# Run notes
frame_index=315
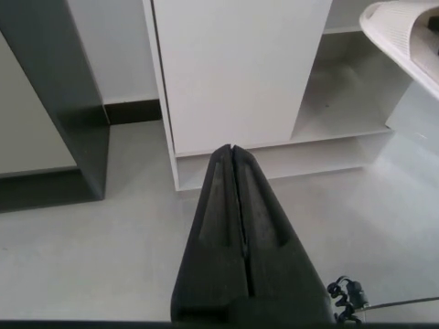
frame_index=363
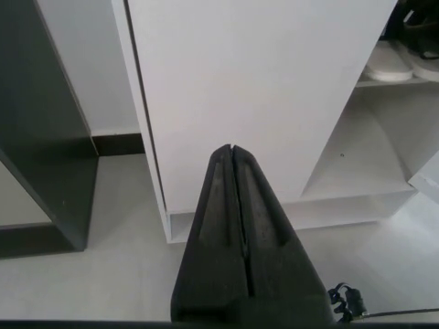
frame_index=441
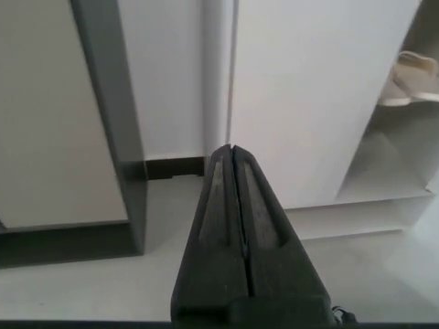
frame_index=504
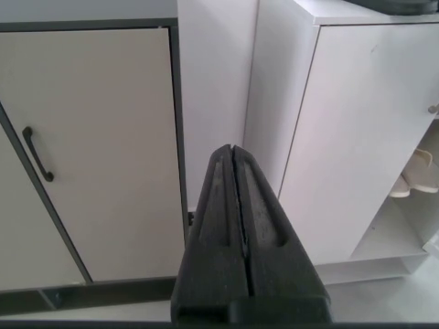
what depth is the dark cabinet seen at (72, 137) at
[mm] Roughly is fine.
420 mm
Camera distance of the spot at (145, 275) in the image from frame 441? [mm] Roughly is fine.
641 mm
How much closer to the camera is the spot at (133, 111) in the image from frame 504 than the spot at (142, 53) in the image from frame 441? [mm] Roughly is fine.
211 mm
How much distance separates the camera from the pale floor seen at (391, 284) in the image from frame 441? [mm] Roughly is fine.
671 mm
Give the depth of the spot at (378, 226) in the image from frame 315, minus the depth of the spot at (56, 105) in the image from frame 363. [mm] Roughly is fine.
173 mm
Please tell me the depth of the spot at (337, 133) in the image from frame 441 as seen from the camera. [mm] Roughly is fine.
519 mm
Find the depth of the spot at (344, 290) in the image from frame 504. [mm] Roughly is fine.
890 mm
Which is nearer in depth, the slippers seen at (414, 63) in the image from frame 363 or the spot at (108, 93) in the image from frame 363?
the slippers seen at (414, 63) in the image from frame 363
